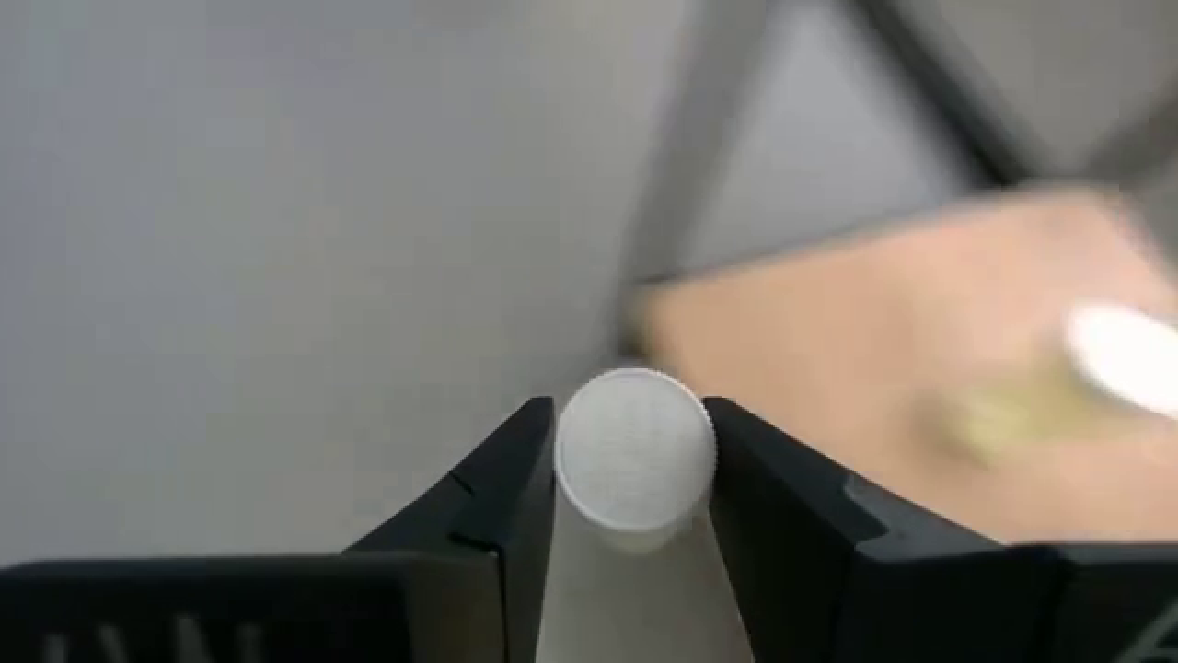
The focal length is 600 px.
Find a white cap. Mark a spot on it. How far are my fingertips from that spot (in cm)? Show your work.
Where the fingertips would meet: at (644, 432), depth: about 10.9 cm
White cap: at (634, 448), depth: about 9.3 cm
Forward = object depth - fingertip depth = 9.3 - 10.9 = -1.6 cm
Right of the fingertips: about -0.3 cm
Down from the fingertips: about 0.0 cm
Total distance = sqrt(forward^2 + right^2 + down^2) = sqrt((-1.6)^2 + (-0.3)^2 + 0.0^2) = 1.6 cm
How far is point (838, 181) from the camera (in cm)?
27.9
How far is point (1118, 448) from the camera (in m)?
0.188
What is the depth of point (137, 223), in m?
0.241
